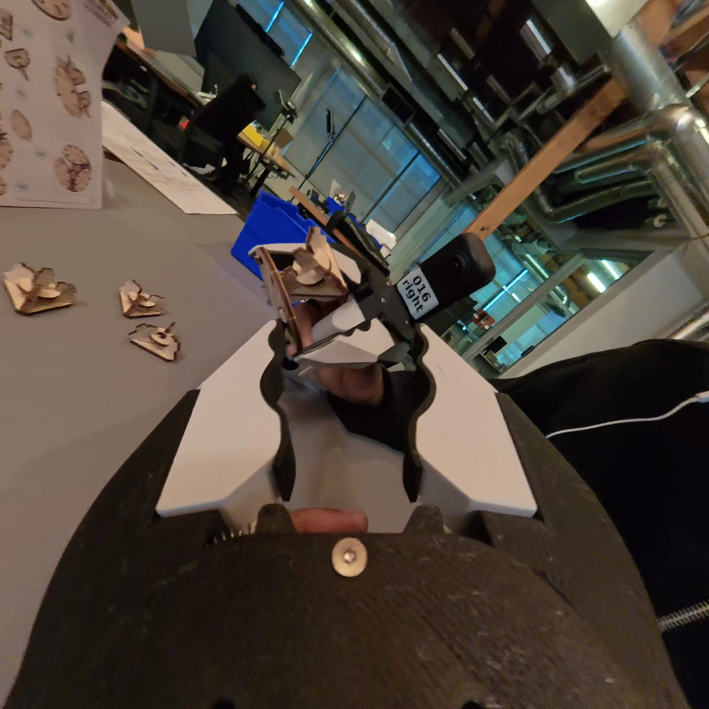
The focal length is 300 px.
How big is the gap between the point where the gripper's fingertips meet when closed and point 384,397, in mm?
195

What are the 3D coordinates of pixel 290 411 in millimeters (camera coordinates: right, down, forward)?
(-60, 53, 278)

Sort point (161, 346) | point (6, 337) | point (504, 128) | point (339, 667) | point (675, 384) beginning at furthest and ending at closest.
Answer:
point (504, 128), point (675, 384), point (161, 346), point (6, 337), point (339, 667)

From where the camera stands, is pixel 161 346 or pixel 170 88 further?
pixel 170 88

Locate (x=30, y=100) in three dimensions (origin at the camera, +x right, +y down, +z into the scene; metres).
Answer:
(-0.226, -0.177, 0.208)

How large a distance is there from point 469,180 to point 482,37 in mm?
1894

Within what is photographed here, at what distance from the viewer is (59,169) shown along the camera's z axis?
9.53 inches

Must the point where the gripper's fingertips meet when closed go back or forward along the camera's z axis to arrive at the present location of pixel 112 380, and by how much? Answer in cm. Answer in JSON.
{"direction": "forward", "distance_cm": 2.4}

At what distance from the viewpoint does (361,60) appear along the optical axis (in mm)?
4773

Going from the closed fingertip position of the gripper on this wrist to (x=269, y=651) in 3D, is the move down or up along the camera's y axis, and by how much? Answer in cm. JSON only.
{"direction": "down", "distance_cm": 5.5}

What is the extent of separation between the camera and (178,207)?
440mm

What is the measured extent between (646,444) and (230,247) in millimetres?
552

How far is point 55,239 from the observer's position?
0.227 meters

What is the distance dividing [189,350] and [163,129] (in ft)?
7.442

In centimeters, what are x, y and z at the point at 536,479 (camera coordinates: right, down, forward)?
(4.1, 2.8, 6.7)

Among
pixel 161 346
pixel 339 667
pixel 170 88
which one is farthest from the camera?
pixel 170 88

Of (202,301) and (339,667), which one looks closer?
(339,667)

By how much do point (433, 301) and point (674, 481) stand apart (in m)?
0.220

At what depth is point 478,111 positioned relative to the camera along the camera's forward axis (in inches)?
145.06

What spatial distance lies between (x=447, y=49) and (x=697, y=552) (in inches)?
201.67

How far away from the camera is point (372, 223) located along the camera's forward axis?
264.9 centimetres

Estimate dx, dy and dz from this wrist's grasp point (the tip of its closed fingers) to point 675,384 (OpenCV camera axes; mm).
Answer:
(279, 41, 106)

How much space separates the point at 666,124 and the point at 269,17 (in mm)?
6201

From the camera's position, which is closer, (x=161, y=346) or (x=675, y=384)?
(x=161, y=346)

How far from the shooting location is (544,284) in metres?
3.712

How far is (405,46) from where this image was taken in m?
3.930

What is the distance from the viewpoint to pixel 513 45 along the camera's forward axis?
2.990 metres
